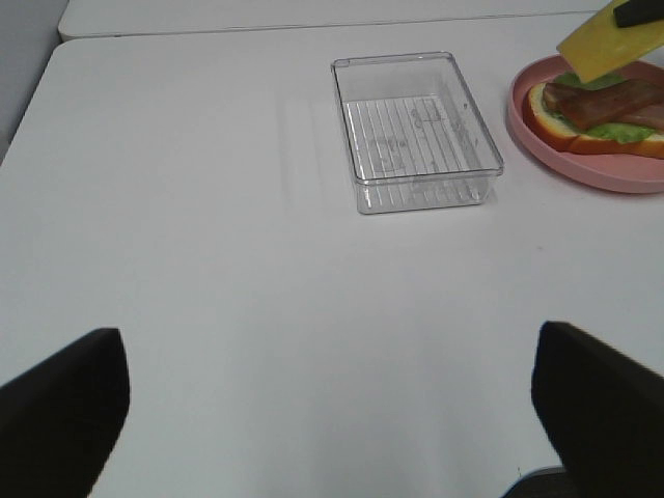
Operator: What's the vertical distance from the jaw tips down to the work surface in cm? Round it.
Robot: 25 centimeters
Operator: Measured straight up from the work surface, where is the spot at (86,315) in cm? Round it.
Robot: 0 centimeters
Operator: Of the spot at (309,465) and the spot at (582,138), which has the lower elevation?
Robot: the spot at (309,465)
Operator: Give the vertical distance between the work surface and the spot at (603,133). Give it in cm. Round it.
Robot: 3 centimeters
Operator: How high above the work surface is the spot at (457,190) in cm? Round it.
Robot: 2 centimeters
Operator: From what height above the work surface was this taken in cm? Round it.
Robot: 36 centimeters
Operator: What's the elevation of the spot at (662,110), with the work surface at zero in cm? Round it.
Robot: 3 centimeters
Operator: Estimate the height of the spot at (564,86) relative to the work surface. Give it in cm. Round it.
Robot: 3 centimeters
